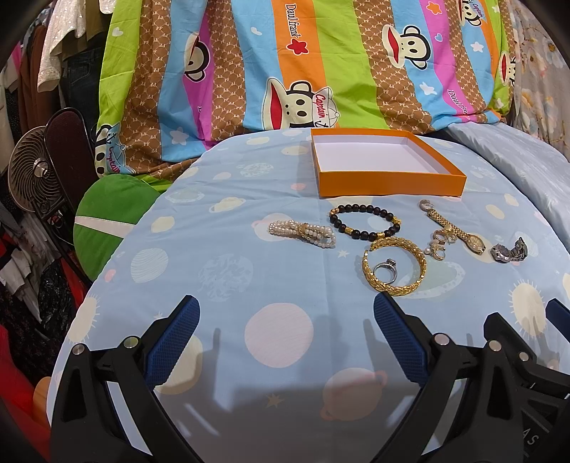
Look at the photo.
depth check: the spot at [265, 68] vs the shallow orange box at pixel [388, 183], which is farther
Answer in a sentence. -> Of the two, the spot at [265, 68] and the shallow orange box at pixel [388, 183], the farther is the spot at [265, 68].
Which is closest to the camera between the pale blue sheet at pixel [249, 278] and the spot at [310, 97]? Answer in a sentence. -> Of the pale blue sheet at pixel [249, 278] and the spot at [310, 97], the camera is closer to the pale blue sheet at pixel [249, 278].
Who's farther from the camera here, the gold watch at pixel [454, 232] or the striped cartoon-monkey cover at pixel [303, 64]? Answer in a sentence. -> Of the two, the gold watch at pixel [454, 232] and the striped cartoon-monkey cover at pixel [303, 64], the farther is the striped cartoon-monkey cover.
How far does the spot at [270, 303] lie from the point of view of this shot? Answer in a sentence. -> From the lens, the spot at [270, 303] is about 0.16 meters away.
